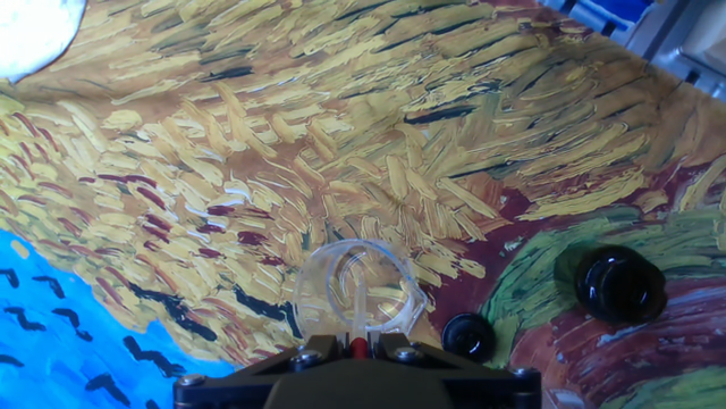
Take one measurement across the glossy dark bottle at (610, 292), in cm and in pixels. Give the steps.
Actual size ≈ 5.3 cm
Opposite edges: (610, 245), (610, 322)
Size in the image = 322 - 245 = 77 px
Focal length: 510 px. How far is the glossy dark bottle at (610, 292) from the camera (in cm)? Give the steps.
Distance from the camera = focal length * actual size / size in the image = 510 * 5.3 / 77 = 35.1 cm
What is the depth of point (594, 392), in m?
0.43
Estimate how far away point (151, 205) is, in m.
0.48
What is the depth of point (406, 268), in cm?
44.8
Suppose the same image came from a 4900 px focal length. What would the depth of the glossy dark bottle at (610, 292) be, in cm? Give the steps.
Distance from the camera = focal length * actual size / size in the image = 4900 * 5.3 / 77 = 337.3 cm
